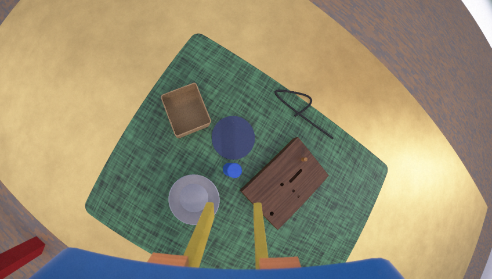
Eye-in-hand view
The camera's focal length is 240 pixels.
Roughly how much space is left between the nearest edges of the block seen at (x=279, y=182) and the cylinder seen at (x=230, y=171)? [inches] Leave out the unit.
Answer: 1.3
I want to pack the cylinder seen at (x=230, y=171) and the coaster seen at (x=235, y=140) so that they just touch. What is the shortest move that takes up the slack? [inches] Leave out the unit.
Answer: 0.3
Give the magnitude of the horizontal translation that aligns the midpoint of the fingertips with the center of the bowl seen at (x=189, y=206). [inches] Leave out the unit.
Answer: 1.8
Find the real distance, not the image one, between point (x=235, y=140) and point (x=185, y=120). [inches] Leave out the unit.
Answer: 4.3
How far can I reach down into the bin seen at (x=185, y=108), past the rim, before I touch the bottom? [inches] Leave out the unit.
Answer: 1.4
